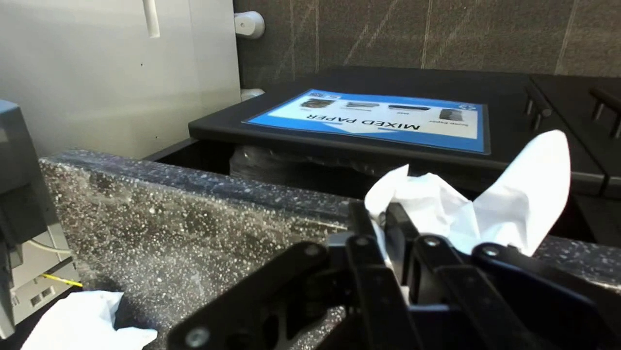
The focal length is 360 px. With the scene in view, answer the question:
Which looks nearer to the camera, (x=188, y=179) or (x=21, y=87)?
(x=188, y=179)

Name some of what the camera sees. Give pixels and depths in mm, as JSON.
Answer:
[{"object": "crumpled paper", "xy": [437, 204], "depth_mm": 165}]

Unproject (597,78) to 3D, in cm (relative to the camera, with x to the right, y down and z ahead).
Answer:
(60.4, -20.7, 75.3)

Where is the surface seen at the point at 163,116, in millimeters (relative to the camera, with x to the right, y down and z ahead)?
(-363, -148, 870)

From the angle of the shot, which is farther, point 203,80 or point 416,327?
point 203,80

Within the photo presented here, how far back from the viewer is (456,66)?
0.93m

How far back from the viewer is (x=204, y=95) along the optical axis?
999 millimetres

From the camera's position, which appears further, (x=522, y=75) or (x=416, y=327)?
(x=522, y=75)

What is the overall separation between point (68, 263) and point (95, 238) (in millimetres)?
490

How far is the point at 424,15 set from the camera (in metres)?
0.90

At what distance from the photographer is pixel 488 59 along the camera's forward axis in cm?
88.9

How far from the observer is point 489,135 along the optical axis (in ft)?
1.32

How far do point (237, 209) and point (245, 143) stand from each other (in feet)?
0.69

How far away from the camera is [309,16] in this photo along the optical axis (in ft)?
3.35

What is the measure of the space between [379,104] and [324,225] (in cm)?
35.5

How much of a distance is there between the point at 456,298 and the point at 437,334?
11 millimetres

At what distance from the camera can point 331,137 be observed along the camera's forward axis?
0.41 metres

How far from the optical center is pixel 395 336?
0.07m
